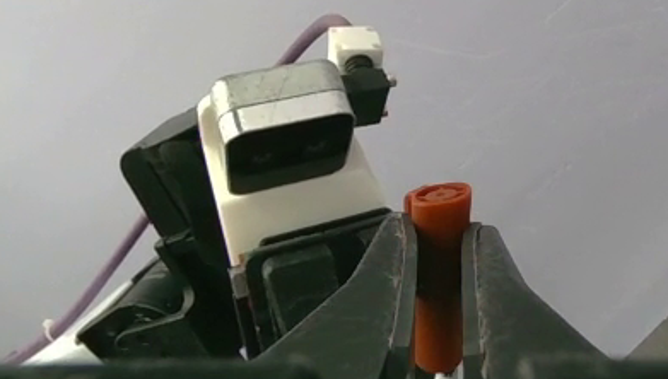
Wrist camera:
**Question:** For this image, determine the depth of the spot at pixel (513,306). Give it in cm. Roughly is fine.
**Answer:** Approx. 10 centimetres.

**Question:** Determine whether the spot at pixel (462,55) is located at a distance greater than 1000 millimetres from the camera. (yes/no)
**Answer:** No.

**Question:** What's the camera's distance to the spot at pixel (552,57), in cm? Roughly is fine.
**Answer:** Approx. 72 centimetres.

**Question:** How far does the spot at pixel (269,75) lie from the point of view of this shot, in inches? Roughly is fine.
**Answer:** Approx. 9 inches.

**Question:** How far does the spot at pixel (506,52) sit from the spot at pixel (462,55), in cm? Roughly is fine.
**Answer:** Approx. 5 centimetres.

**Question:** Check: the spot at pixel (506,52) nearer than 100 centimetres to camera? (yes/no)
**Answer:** Yes.

